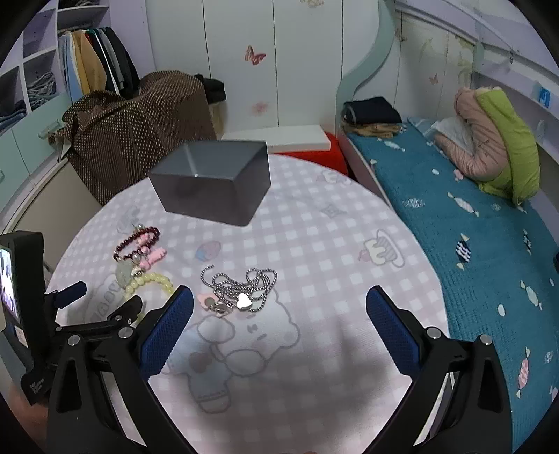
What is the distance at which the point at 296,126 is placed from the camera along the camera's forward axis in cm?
127.0

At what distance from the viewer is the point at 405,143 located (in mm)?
989

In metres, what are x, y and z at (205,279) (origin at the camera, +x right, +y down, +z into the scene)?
(-0.075, 0.054, 0.208)

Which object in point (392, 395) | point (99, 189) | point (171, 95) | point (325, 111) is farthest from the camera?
point (325, 111)

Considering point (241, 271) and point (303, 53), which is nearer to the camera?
point (241, 271)

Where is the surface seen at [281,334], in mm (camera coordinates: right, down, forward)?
(2, 89, 166)

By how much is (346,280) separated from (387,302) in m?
0.111

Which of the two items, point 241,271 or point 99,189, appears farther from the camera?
point 99,189

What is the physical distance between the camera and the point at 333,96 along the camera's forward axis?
44.85 inches

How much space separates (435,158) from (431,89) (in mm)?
645

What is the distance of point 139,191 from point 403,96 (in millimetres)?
1554

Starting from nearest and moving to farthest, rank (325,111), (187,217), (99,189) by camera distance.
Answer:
(187,217) < (99,189) < (325,111)

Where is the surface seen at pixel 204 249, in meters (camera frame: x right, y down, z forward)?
(-0.085, 0.025, 0.236)

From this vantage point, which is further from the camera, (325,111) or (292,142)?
(325,111)

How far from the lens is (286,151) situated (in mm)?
1096

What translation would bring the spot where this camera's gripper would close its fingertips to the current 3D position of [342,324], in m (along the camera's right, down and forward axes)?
(0.053, 0.047, 0.037)

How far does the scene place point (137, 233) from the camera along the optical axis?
25.7 cm

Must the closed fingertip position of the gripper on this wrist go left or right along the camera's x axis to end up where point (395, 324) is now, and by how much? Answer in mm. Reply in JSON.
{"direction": "right", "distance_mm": 47}

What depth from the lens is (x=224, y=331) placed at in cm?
17.0

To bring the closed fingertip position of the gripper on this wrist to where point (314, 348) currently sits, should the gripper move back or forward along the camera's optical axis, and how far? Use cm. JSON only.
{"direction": "forward", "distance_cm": 2.5}

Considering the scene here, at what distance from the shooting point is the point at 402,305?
0.553 feet

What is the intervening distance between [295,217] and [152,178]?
0.194 m

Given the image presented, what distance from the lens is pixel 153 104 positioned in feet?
1.766

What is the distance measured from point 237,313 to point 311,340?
0.229 ft

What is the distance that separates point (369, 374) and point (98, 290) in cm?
31.5

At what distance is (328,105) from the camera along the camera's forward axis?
118.7cm

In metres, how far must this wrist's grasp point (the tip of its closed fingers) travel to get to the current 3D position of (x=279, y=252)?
0.098
